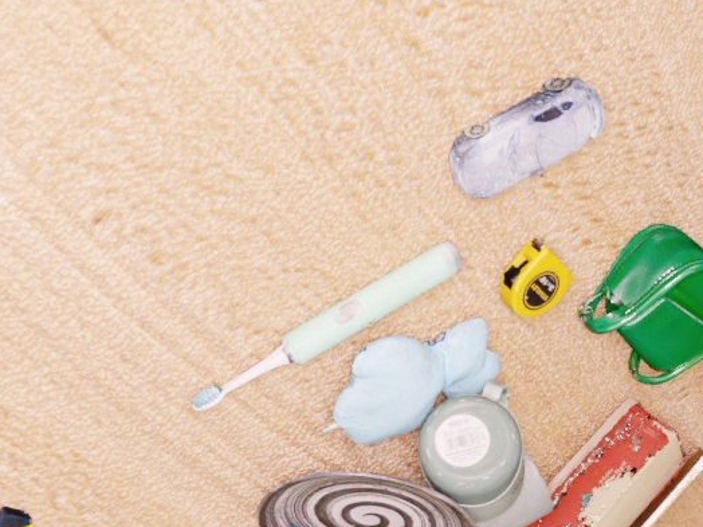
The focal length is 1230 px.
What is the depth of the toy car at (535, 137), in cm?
88.6
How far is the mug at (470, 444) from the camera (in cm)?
98.6
